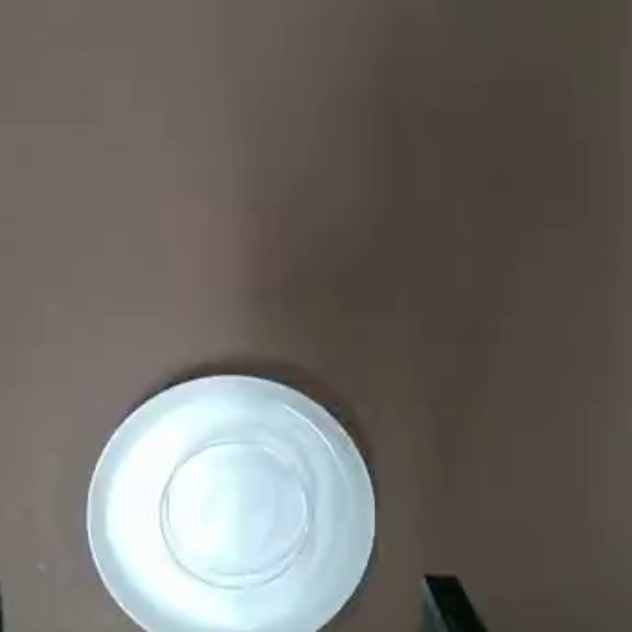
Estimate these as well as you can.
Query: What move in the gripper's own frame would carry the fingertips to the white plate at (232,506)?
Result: left by 1.1 centimetres, down by 8.9 centimetres, forward by 30.9 centimetres
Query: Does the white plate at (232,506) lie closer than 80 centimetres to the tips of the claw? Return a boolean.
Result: true
